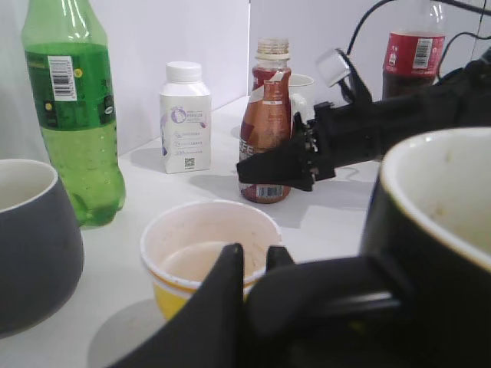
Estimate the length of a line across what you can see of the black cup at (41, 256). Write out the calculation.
True size ≈ 10.3 cm
Endpoints: (41, 162), (41, 320)
Size in pixels = 320 - 162 = 158 px
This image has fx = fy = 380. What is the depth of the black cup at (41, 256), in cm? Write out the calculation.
Depth = focal length * true size / size in pixels = 380 * 10.3 / 158 = 24.8 cm
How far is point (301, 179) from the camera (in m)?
0.356
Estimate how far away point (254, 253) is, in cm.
20.8
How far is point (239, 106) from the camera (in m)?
0.720
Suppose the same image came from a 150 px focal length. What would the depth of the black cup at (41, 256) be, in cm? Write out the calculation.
Depth = focal length * true size / size in pixels = 150 * 10.3 / 158 = 9.8 cm
